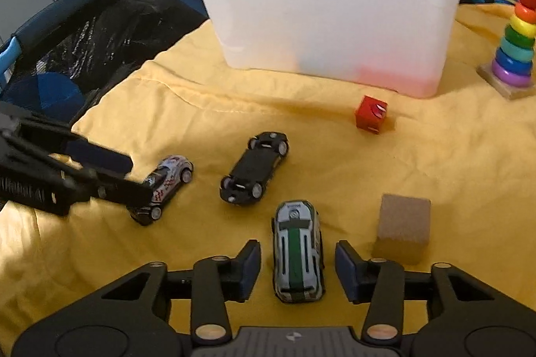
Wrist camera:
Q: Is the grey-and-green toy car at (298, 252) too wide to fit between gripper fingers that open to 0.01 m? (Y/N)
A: Y
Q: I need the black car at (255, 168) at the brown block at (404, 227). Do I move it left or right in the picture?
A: right
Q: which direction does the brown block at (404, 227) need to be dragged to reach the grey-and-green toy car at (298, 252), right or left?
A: left
